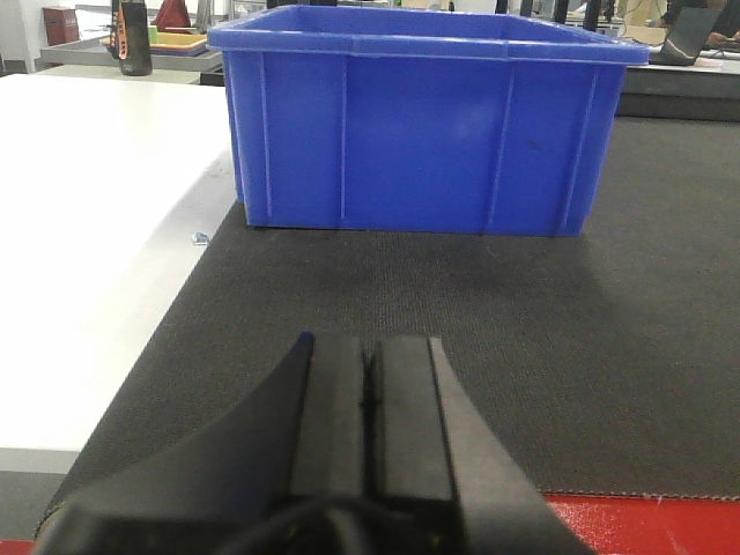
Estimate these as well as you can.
<question>Is the distance from the camera to the surface at (730, 183) smaller than the distance from the camera to the surface at (106, 257)? True or false?</question>
<answer>False.</answer>
<question>Checking: how far is the surface at (467, 269) from my camera right now? (in millimetres) Reply in plain English.</question>
<answer>Roughly 460 mm.</answer>
<question>Which object has the greater depth, the surface at (508, 24) or the surface at (562, 302)? Reply in plain English.</question>
<answer>The surface at (508, 24) is the farther one.</answer>
<question>Where along the depth axis is the surface at (280, 80), counting from the camera? (in millimetres) Reply in plain English.</question>
<answer>I'd say 455 mm.</answer>
<question>At what distance from the camera does the surface at (330, 39) appear? (in millimetres) Reply in plain English.</question>
<answer>About 434 mm.</answer>
<question>How long would a straight line from the surface at (562, 302) to the surface at (508, 24) be? (in millimetres) Reply in plain English.</question>
<answer>It comes to 498 mm.</answer>
